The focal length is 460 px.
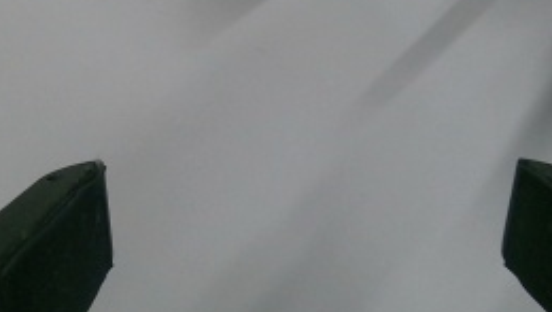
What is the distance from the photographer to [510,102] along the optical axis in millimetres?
212

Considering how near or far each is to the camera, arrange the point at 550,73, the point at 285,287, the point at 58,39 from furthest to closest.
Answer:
the point at 58,39, the point at 550,73, the point at 285,287

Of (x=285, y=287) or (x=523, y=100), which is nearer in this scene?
(x=285, y=287)

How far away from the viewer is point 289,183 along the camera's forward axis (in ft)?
0.640

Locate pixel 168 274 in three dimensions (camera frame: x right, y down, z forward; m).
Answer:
(-0.041, 0.046, 0.176)

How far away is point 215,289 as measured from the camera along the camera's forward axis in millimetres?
172

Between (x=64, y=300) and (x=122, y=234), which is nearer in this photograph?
(x=64, y=300)

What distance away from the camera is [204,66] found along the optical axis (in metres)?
0.233

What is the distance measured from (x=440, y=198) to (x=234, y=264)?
86mm

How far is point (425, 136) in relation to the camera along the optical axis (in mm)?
204

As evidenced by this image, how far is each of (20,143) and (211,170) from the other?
9.5 cm

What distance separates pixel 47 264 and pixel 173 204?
0.401ft

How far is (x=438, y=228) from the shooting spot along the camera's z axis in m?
0.181

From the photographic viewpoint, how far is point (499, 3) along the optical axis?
0.247 m

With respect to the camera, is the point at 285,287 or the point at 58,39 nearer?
the point at 285,287

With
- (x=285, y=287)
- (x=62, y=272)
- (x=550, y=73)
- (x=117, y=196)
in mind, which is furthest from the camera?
(x=550, y=73)

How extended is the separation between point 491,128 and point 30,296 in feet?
0.633

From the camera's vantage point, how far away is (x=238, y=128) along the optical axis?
0.211 m

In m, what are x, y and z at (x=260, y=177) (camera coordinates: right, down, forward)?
(-0.007, 0.009, 0.197)

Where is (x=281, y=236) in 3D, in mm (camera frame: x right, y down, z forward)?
(2, 32, 182)

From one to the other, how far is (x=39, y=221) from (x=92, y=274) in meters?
0.022

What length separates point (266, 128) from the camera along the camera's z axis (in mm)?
211

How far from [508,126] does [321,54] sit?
0.302 feet
